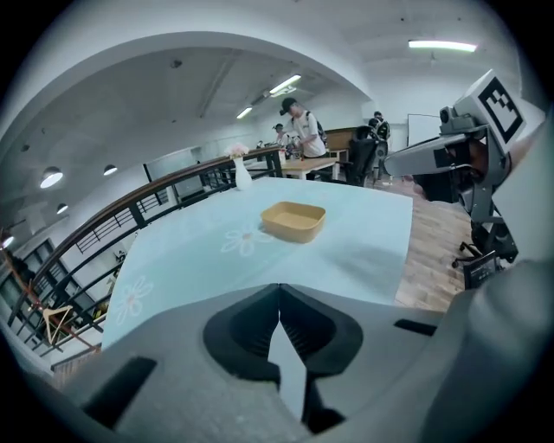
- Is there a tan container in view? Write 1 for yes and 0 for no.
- 1
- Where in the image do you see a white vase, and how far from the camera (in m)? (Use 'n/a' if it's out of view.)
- [241, 173], 0.761 m
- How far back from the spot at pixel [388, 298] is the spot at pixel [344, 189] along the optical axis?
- 0.399 m
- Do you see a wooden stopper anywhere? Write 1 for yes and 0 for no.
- 0
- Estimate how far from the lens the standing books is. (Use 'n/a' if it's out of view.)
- n/a
